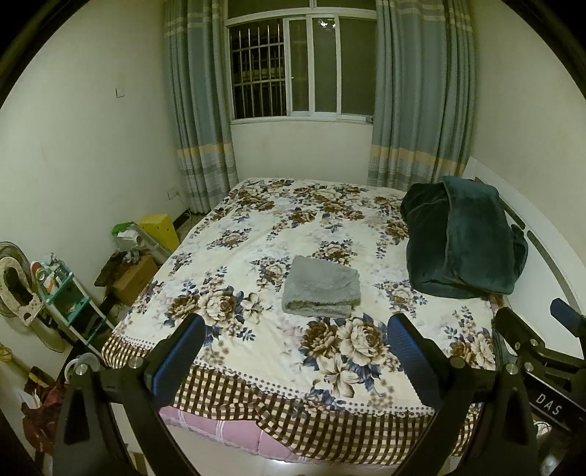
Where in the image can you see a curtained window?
[300,70]

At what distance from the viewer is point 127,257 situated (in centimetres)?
128.1

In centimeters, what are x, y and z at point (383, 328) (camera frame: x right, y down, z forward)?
(30.6, 27.7, 71.4)

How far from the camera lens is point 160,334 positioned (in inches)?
26.72

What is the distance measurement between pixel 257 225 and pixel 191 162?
120.5cm

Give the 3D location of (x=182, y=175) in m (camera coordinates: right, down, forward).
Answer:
(-1.150, -0.749, 1.956)

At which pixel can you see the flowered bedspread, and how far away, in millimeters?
[256, 227], 1181 millimeters

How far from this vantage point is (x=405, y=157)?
4.894ft

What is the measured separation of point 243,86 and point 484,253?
7.060ft

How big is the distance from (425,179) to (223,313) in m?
1.74

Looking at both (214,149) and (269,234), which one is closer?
(269,234)

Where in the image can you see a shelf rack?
(69, 292)

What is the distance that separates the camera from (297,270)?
0.91m

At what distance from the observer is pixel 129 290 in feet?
3.94

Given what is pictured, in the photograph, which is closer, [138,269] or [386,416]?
[386,416]

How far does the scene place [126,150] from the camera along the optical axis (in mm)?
1219

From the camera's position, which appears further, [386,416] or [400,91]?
[400,91]

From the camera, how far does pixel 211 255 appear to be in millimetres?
1016

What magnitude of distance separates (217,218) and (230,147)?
84.3cm

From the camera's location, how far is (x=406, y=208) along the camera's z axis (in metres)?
1.12

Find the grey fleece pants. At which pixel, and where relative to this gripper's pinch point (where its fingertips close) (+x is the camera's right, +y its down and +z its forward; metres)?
(321,287), offset (0.093, 0.106, 0.708)
